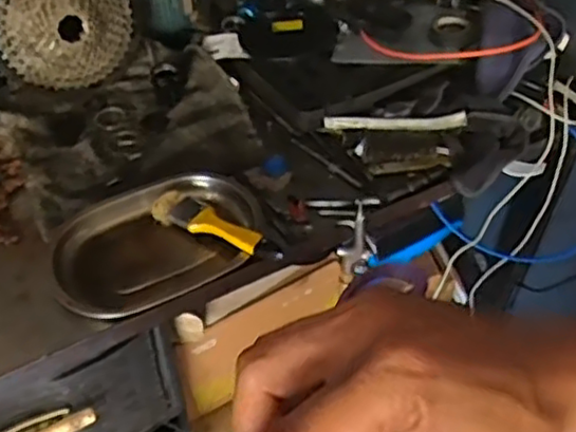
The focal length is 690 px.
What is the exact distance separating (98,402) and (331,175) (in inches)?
14.18

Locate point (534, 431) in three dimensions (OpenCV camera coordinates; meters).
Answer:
(0.088, 0.077, 0.250)

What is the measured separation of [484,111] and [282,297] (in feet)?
1.168

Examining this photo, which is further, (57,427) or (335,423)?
(57,427)

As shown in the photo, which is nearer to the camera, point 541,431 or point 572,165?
point 541,431

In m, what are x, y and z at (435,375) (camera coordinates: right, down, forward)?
(0.050, 0.054, 0.235)

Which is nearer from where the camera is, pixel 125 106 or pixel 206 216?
pixel 206 216

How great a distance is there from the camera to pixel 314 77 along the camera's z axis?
0.874 meters

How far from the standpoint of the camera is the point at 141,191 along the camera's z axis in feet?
2.611

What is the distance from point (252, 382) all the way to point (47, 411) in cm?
54.0

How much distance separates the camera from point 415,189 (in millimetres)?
781

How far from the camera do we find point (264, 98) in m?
0.887

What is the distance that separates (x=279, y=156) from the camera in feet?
2.746

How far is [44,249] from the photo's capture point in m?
0.737

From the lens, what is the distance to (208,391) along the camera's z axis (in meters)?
0.988

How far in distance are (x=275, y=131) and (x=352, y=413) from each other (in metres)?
0.661

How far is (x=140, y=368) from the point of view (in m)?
0.766

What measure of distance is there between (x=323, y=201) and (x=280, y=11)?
0.321 m

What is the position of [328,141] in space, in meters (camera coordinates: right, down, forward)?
(0.050, -0.093, 0.852)

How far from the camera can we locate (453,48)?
0.841 metres

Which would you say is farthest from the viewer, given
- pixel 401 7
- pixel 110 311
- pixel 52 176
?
pixel 401 7

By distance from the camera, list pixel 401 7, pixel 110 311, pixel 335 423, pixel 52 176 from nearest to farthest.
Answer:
pixel 335 423, pixel 110 311, pixel 52 176, pixel 401 7

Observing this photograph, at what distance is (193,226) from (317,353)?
48.8cm
